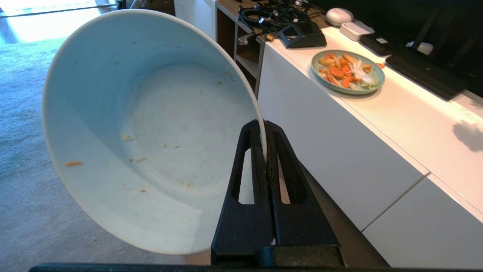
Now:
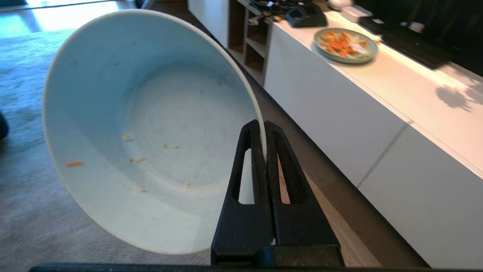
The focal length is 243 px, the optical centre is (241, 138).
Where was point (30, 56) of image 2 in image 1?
[0, 71]
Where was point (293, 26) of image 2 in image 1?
[287, 47]
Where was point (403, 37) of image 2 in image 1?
[411, 60]
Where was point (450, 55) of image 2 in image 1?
[466, 84]
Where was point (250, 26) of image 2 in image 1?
[239, 45]
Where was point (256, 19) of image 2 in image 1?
[245, 37]
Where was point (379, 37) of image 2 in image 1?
[382, 60]
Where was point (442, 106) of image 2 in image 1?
[463, 150]
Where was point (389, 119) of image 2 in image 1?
[400, 167]
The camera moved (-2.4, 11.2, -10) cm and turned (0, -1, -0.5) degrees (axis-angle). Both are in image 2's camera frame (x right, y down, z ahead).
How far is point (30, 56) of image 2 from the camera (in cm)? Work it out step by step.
Match in image 1: (0, 71)
Lens distortion: small
With the camera's turn undone = (0, 71) rotated by (0, 1, 0.5) degrees = (9, 70)
Parallax in x = 9 - 30 = -21 px
Pixels from centre = 9 - 241 = -232 px
Depth = (focal length * move right - pixels from centre * move ahead) / parallax = (243 * (-2.4) - (-232) * (-10)) / (-21) = (-583.2 - 2320) / (-21) = -2903.2 / (-21) = 138.2 cm
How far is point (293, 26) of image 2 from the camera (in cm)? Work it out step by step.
Match in image 1: (287, 47)
Lens distortion: small
With the camera's turn undone = (287, 47) rotated by (0, 1, 0.5) degrees = (292, 47)
Parallax in y = 47 - 26 = 21 px
Pixels from centre = 47 - 138 = -91 px
Depth = (focal length * move down - pixels from centre * move ahead) / parallax = (243 * 11.2 - (-91) * (-10)) / 21 = (2721.6 - 910) / 21 = 1811.6 / 21 = 86.3 cm
